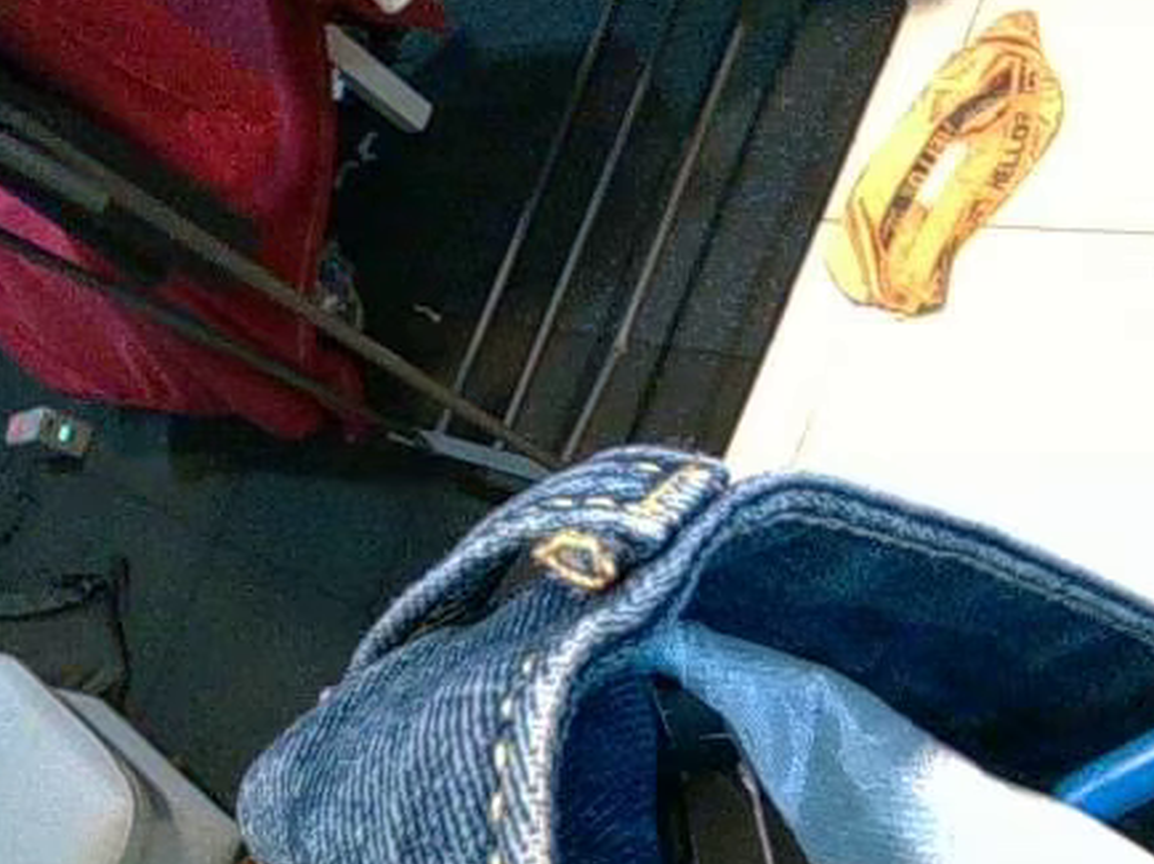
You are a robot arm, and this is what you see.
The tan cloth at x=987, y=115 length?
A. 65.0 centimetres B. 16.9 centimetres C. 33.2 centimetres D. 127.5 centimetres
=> C. 33.2 centimetres
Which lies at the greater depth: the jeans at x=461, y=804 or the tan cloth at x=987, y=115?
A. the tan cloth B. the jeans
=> A. the tan cloth
